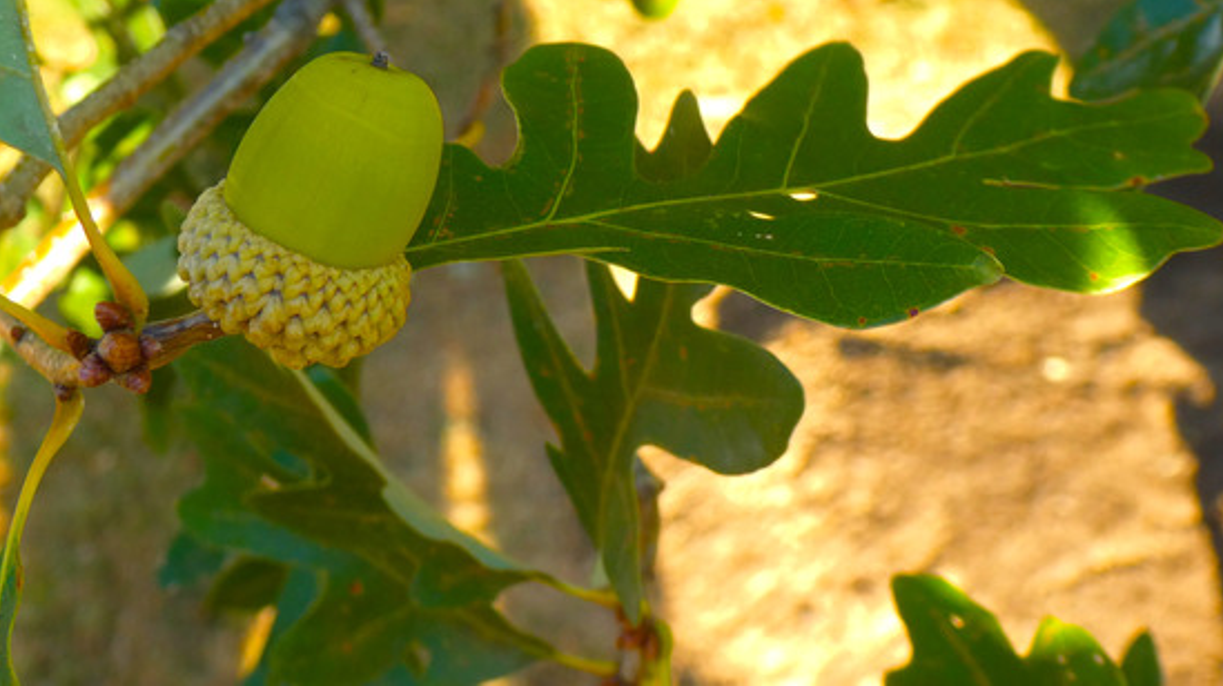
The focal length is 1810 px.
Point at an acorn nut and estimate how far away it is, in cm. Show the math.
Location: (319, 212)
Opposite edges: (257, 346), (386, 56)
Size in pixels = sqrt((386 - 257)^2 + (346 - 56)^2) = 317 px
Real size ≈ 2.6 cm
Distance from the camera = focal length * real size / size in pixels = 1810 * 2.6 / 317 = 14.8 cm
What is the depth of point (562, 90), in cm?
15.8
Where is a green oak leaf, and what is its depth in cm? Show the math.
Location: (829, 190)
Opposite edges: (442, 183), (1217, 223)
Size in pixels = sqrt((1217 - 442)^2 + (223 - 183)^2) = 776 px
Real size ≈ 6.7 cm
Distance from the camera = focal length * real size / size in pixels = 1810 * 6.7 / 776 = 15.6 cm
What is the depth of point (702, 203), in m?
0.157
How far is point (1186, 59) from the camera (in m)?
0.200
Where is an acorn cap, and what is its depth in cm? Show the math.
Location: (286, 290)
Opposite edges: (177, 246), (395, 332)
Size in pixels = sqrt((395 - 177)^2 + (332 - 246)^2) = 234 px
Real size ≈ 1.9 cm
Distance from the camera = focal length * real size / size in pixels = 1810 * 1.9 / 234 = 14.7 cm
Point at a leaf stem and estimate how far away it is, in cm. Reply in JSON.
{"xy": [27, 317], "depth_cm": 15.3}
